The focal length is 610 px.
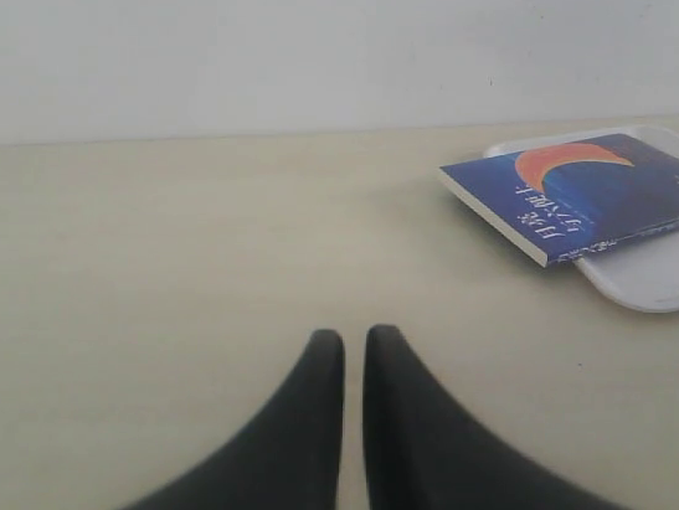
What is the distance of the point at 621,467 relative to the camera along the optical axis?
309 mm

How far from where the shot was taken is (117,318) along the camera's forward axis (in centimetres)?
43.0

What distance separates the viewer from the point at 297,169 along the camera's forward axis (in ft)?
1.995

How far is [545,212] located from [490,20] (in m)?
0.249

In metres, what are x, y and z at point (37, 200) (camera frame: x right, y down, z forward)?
(-0.284, -0.052, 0.586)

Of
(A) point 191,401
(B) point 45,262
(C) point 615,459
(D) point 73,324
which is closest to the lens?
(C) point 615,459

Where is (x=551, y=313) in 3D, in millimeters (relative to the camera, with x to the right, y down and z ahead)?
(141, 39, 405)

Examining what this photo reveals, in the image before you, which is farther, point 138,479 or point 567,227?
point 567,227

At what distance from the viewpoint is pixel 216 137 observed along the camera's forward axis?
0.687m

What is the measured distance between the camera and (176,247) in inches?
19.75

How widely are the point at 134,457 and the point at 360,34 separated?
458 millimetres

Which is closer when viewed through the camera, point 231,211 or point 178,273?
point 178,273

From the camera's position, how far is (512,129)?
65.7 cm

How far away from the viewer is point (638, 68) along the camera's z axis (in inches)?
24.80

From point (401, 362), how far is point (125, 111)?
0.651 metres

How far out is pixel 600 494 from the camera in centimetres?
29.7

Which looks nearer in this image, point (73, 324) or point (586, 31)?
point (73, 324)

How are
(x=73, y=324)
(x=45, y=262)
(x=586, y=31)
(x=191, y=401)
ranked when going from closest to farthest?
(x=191, y=401) < (x=73, y=324) < (x=45, y=262) < (x=586, y=31)

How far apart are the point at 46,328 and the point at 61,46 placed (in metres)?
0.349

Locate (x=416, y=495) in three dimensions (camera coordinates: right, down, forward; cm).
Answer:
(0.8, 2.4, 6.2)

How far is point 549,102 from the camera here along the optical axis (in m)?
0.657

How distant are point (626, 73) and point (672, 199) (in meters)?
0.211

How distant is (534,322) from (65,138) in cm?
55.7
